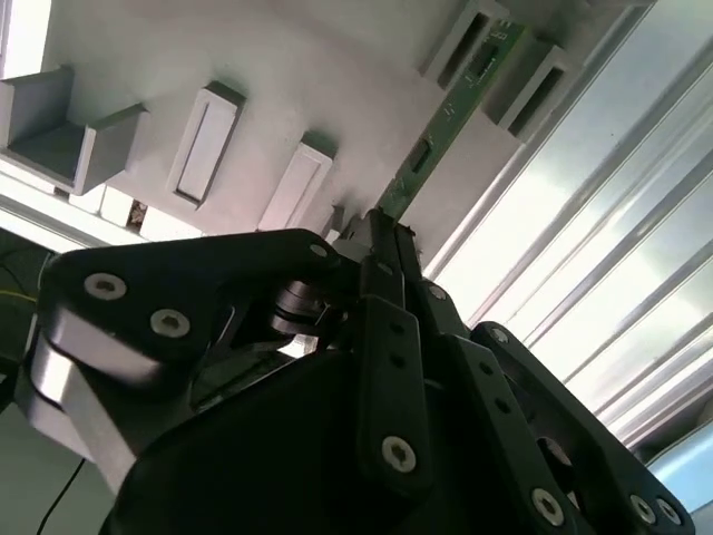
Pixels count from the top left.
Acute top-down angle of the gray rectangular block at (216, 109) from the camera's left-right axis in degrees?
61
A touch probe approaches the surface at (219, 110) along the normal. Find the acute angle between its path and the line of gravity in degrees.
11
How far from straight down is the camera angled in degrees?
31
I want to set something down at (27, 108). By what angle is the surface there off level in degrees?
87
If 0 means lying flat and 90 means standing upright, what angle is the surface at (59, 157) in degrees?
82
